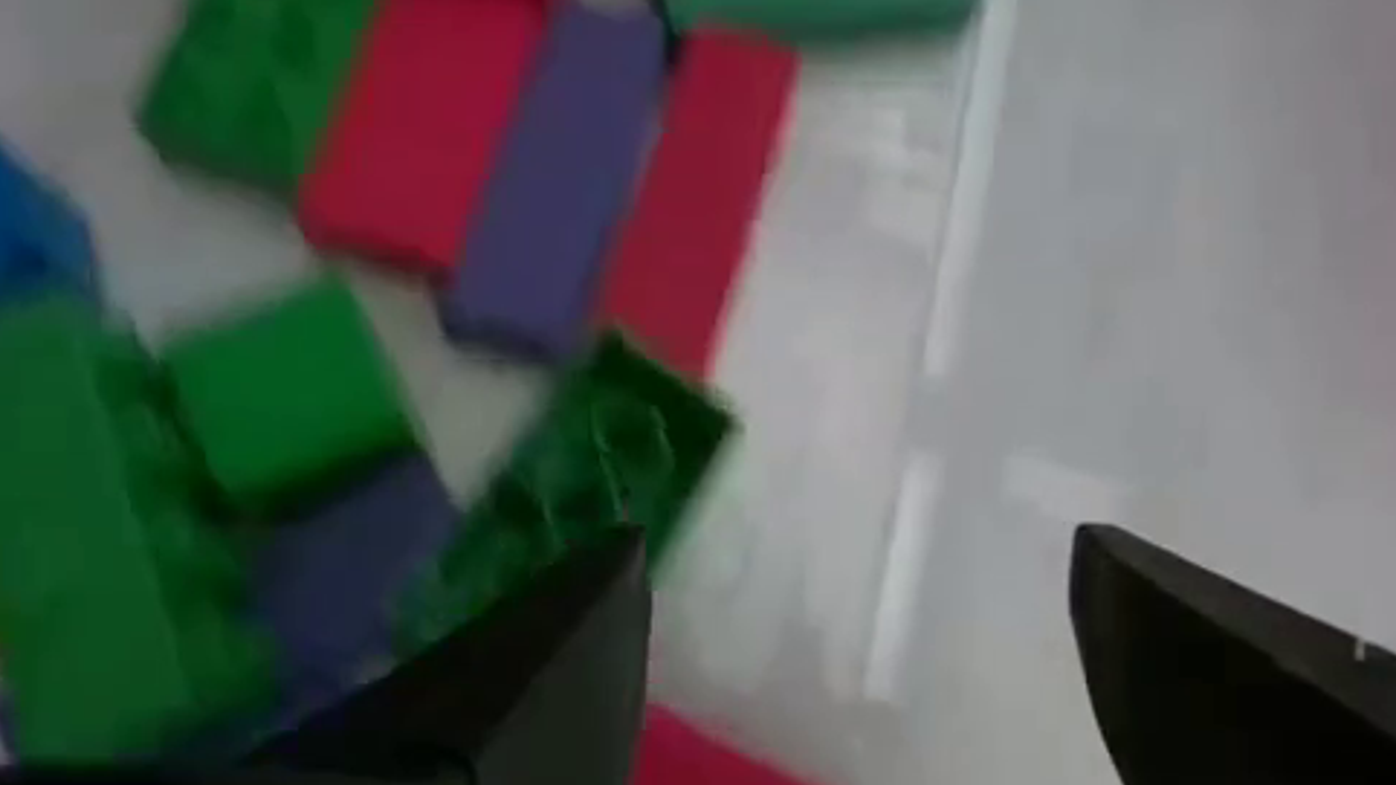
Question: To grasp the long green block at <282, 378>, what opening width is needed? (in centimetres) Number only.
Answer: 3

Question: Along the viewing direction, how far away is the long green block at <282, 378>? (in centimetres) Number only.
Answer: 15

